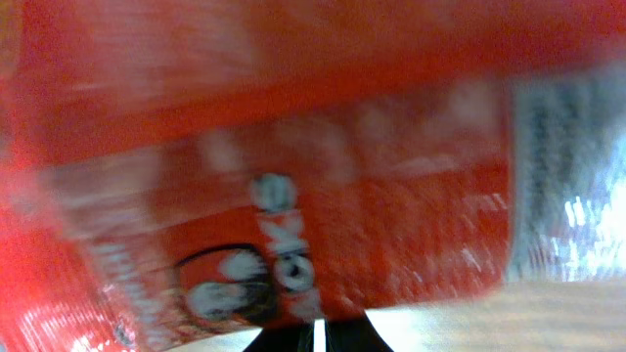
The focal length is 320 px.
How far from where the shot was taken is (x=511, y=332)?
0.347 ft

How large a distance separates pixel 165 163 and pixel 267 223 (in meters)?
0.03

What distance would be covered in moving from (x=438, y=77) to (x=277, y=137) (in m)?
0.04

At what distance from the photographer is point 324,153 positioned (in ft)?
0.23

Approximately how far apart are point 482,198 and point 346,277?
3.8 cm

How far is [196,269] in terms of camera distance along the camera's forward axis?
0.07 meters

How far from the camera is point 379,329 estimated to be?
10.3 cm

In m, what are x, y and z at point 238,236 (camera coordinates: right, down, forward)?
(-0.017, 0.013, 0.071)

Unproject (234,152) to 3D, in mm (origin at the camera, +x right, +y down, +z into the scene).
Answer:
(-18, -6, 71)

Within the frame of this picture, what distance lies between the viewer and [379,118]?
0.07 meters

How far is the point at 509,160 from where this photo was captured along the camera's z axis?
2.95 inches

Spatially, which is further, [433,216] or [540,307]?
[540,307]

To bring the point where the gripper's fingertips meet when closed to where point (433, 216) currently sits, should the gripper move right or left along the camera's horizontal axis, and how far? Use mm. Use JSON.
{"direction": "right", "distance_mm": 29}

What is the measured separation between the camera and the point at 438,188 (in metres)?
0.07

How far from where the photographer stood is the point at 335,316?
6.7cm

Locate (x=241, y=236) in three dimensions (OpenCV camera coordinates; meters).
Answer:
(-0.017, 0.013, 0.071)

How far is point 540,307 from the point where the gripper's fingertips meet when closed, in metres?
0.07

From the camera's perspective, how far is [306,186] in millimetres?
71

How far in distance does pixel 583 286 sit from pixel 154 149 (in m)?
0.13

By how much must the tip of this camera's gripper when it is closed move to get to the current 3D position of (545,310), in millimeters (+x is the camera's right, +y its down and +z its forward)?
(76, 10, 7)

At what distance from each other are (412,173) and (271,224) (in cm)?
3.4

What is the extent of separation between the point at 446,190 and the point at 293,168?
3.6 cm

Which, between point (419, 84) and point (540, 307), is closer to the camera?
point (419, 84)
